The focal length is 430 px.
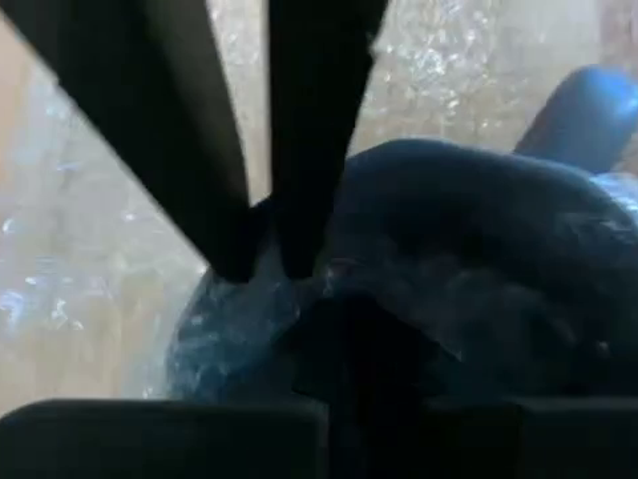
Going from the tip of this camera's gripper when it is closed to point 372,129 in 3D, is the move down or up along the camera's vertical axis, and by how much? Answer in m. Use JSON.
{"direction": "up", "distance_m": 0.054}

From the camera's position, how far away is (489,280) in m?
0.096

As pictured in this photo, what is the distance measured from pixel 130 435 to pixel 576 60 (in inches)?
5.88

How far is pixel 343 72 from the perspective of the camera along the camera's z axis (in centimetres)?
4.6

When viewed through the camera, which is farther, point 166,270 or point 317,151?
point 166,270

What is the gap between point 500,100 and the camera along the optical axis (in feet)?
0.432

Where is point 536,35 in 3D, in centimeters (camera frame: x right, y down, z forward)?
(6.6, -6.2, 13.1)

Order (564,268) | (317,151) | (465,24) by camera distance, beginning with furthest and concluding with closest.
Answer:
(465,24)
(564,268)
(317,151)

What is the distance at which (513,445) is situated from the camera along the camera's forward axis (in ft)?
0.121

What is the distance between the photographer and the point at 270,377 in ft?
0.206

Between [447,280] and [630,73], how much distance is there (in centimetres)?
9.1

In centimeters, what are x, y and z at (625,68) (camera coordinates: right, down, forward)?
(9.1, -5.1, 12.8)

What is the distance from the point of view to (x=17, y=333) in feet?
0.487

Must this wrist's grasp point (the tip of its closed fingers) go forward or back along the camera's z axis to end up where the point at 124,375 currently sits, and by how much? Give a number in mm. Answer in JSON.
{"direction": "forward", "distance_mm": 35}

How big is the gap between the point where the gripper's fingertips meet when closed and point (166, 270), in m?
0.070

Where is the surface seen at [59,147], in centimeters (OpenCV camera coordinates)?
(-9.2, -3.3, 15.0)

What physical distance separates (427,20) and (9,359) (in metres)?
0.181

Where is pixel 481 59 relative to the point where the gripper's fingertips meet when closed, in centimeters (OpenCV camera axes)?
(4.1, -7.4, 2.3)

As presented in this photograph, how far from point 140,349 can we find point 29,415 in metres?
0.118

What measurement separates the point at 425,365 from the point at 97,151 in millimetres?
134

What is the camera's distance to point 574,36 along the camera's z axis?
0.425 ft

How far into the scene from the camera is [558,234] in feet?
0.300

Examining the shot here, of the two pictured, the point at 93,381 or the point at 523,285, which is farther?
the point at 93,381

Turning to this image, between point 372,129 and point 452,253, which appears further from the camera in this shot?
point 372,129

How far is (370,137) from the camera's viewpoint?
13.8cm

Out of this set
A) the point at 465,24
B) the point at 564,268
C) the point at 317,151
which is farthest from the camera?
the point at 465,24

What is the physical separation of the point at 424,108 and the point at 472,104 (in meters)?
0.014
